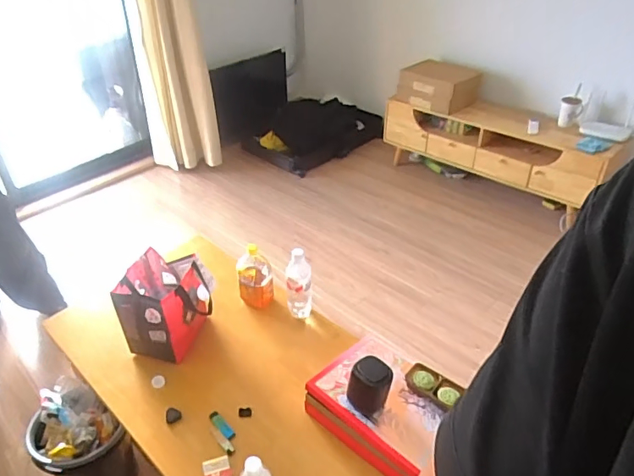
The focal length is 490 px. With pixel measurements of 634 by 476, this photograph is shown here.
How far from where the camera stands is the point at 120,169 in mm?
2365

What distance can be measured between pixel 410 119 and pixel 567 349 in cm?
228.4

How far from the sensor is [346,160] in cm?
273.9

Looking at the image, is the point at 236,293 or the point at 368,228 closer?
the point at 236,293

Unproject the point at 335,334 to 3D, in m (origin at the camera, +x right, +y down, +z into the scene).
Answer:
(0.048, 0.257, 1.312)

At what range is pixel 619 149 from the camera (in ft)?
7.014

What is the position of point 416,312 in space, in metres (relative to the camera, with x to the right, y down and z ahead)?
(0.380, 0.287, 1.907)

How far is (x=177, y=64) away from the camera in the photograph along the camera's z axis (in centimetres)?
257.9

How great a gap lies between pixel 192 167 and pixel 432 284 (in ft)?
4.778

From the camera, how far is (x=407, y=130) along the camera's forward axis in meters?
2.424

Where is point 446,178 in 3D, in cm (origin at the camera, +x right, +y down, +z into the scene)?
(66.8, -31.0, 259.5)

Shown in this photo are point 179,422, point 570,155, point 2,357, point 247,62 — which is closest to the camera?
point 179,422

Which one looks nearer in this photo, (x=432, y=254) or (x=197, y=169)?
(x=432, y=254)

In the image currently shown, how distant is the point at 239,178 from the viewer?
277.0 centimetres

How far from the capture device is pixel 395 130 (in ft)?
7.983

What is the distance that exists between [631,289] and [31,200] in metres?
2.393

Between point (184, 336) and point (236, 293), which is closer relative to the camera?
point (184, 336)

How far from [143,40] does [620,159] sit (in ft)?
7.711

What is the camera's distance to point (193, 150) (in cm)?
264.0

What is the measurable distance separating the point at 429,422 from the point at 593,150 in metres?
1.622

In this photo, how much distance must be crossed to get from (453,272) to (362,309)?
472mm

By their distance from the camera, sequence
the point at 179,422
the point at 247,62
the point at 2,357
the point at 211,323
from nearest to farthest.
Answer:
the point at 179,422 < the point at 211,323 < the point at 2,357 < the point at 247,62

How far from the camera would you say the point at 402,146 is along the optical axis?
2590mm
